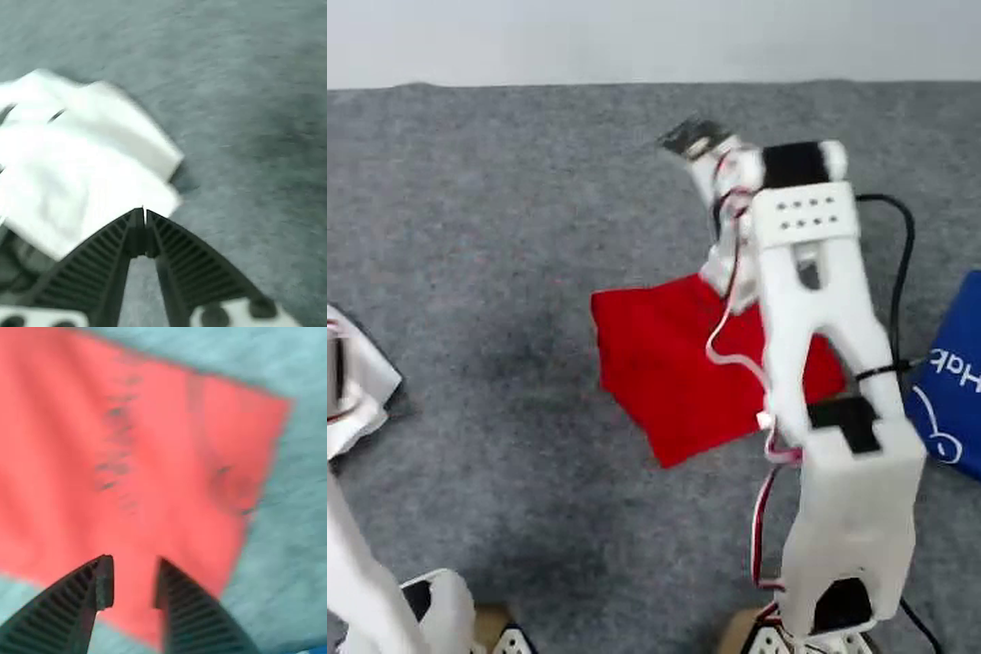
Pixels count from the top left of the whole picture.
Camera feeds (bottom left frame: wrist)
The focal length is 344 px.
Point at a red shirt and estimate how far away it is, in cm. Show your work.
Pixel: (77, 457)
Edge pixels: (32, 580), (111, 344)
Apparent size = sqrt((111 - 32)^2 + (580 - 344)^2) = 249 px
Actual size ≈ 14.4 cm
Depth = focal length * actual size / apparent size = 344 * 14.4 / 249 = 19.9 cm
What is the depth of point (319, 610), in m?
0.228
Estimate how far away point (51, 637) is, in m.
0.087
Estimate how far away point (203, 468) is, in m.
0.190
